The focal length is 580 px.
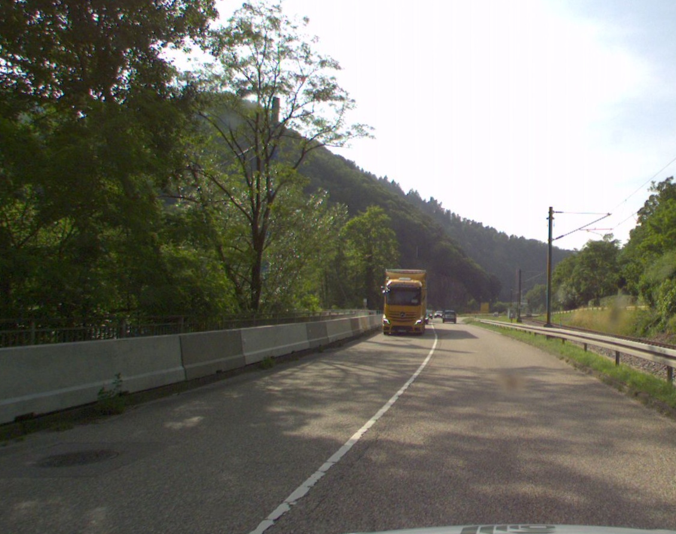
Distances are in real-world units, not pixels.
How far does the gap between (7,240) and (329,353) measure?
433 inches

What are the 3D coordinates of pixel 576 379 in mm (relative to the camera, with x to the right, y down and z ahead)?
(5241, 2441, 11858)

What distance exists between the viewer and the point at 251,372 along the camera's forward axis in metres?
15.5

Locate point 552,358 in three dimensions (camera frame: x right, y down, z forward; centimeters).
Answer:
(689, 287, 1753)

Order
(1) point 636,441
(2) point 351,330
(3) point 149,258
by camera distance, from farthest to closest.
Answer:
(2) point 351,330 > (3) point 149,258 > (1) point 636,441

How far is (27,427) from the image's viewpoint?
28.7 ft

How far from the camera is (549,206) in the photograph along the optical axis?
1308 inches

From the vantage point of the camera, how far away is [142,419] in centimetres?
943

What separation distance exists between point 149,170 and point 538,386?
30.8ft

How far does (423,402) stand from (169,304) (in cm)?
829

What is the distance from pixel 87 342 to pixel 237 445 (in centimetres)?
405

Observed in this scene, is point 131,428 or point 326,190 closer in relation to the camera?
point 131,428

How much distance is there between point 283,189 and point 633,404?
19.4 metres

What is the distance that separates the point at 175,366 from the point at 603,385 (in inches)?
332

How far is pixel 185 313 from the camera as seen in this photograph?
53.2 feet

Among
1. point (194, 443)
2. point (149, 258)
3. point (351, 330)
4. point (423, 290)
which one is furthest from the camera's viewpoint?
point (423, 290)

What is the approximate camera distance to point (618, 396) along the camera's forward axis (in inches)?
363

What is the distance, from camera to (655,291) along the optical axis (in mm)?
32500

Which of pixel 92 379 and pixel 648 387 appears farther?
pixel 92 379

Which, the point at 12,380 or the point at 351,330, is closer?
the point at 12,380

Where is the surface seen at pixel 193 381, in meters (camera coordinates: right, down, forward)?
(-2.72, 2.33, 12.91)

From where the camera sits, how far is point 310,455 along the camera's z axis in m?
6.40

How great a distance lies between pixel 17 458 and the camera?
7.38 meters
